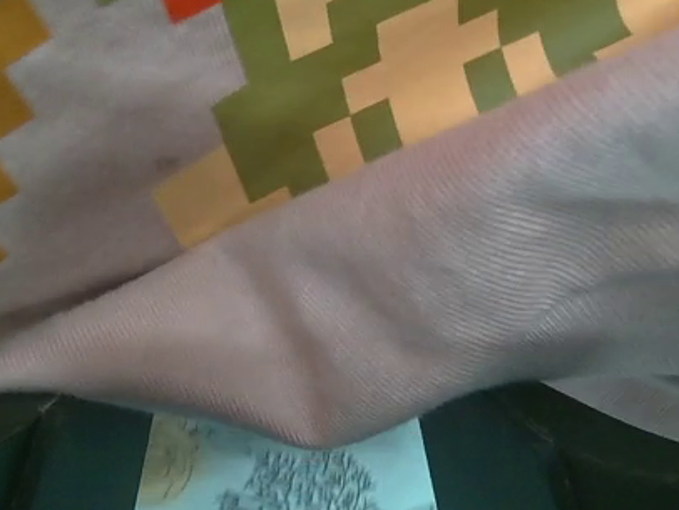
The point at <22, 20> — depth?
=> 67 millimetres
The point at <153, 211> — depth?
=> 94 millimetres
The point at <490, 462> — depth?
=> 97 millimetres
The point at <74, 184> — depth?
=> 84 millimetres
The point at <251, 72> — depth?
=> 87 millimetres
The point at <126, 102> — depth?
=> 80 millimetres
Camera distance of the point at <141, 464>?
=> 132 millimetres
